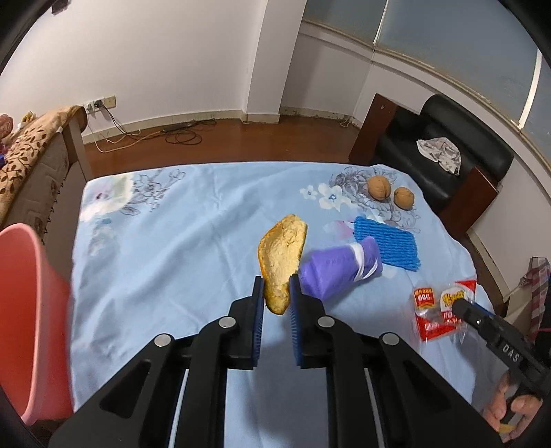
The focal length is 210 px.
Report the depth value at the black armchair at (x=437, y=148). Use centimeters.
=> 98.1
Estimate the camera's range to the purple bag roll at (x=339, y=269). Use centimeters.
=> 14.6
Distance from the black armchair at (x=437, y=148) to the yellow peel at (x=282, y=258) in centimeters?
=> 141.9
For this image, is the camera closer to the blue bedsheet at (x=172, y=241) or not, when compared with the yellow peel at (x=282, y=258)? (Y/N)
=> N
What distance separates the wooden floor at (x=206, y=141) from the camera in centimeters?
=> 122.7
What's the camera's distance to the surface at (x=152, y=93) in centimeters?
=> 106.6
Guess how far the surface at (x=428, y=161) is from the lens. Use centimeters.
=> 89.3
